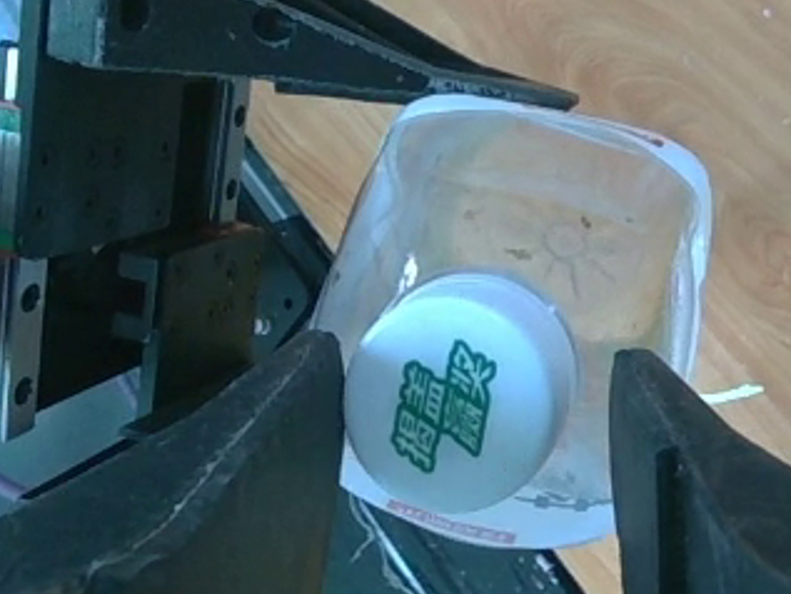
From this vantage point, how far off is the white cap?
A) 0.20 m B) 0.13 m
B
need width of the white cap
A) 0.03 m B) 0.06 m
A
